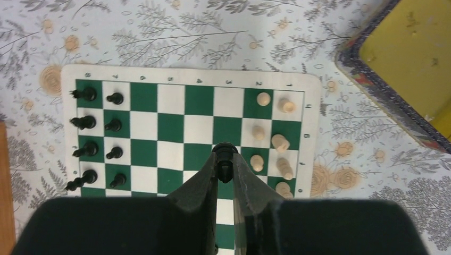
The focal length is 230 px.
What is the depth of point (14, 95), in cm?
30.9
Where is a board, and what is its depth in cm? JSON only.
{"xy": [190, 109], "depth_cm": 29.4}
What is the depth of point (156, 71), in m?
0.29
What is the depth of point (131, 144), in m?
0.31
